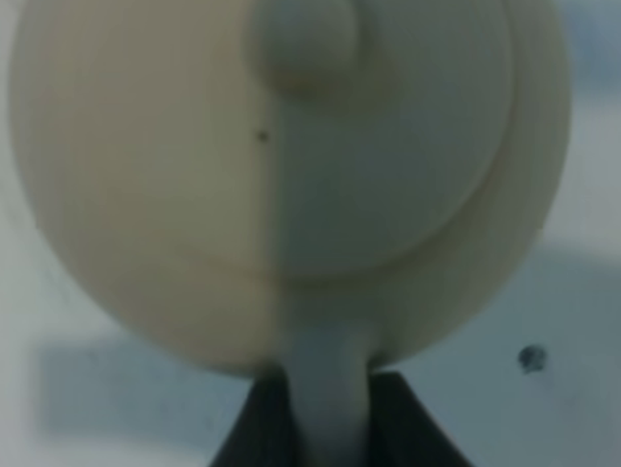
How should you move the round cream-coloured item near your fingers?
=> Move it slowly and keep it level so that its top doesn't slide off.
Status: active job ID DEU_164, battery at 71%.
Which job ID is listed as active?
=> The active job ID is DEU_164.
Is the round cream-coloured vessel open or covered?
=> It is covered, with a knobbed lid on top.
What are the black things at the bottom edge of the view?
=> Your gripper's fingers
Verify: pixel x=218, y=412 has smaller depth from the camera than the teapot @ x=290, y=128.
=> No.
